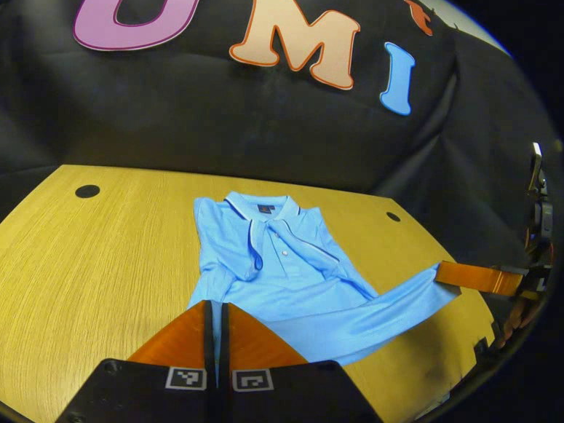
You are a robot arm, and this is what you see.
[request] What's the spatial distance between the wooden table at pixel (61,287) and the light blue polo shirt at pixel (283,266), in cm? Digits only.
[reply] 31.6
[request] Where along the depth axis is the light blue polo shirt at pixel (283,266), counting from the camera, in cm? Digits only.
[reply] 34.7
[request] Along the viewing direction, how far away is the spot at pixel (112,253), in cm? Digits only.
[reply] 25.4
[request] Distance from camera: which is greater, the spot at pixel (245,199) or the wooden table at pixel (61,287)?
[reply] spot at pixel (245,199)
